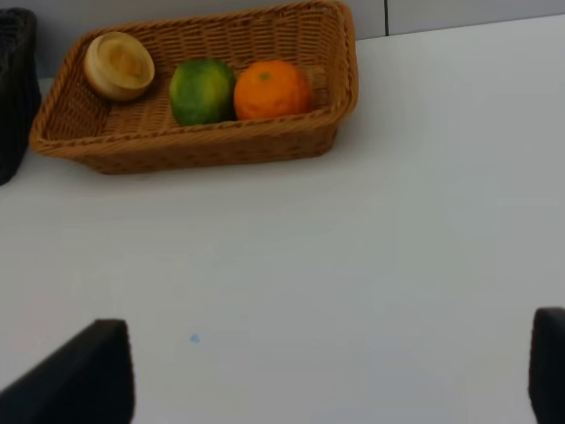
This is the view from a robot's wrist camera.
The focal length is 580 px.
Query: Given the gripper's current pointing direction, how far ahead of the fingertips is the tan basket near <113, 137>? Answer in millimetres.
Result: 395 millimetres.
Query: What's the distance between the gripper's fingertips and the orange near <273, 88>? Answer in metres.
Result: 0.43 metres.
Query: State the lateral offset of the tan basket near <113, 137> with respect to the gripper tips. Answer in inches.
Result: Left 7 inches.
